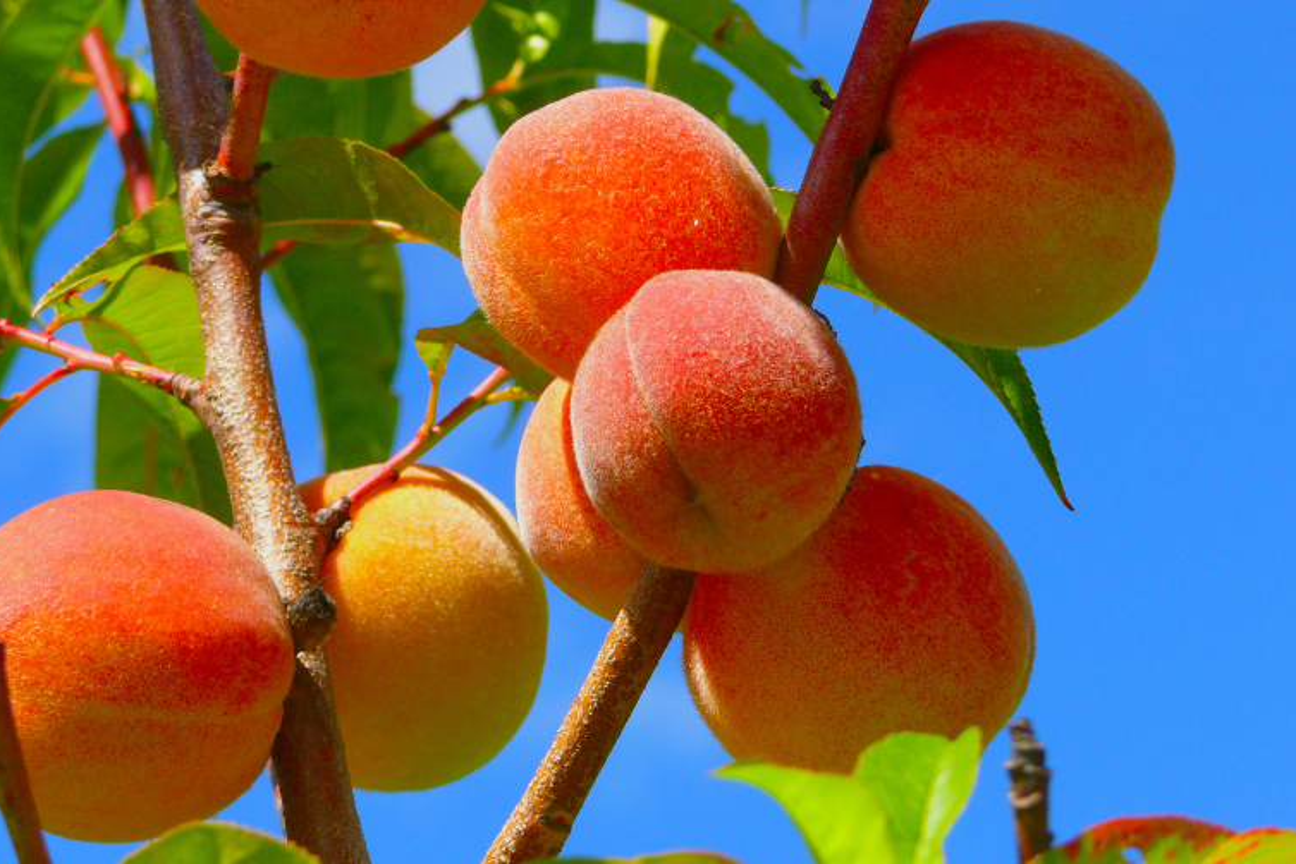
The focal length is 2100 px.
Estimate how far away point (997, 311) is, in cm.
39.8
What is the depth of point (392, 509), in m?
0.49
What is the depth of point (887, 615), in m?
0.40
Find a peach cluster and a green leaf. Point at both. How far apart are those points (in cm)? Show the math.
Peach cluster: pixel (726, 445), depth ~ 36.8 cm
Green leaf: pixel (294, 210), depth ~ 51.4 cm
Offset across the image ~ 11.0 cm
Depth offset = 51.4 - 36.8 = 14.6 cm
Straight-line distance = sqrt(offset across the image**2 + depth offset**2) = sqrt(11.0**2 + 14.6**2) = 18.3 cm
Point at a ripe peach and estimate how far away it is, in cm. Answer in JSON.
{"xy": [122, 662], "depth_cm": 40.4}
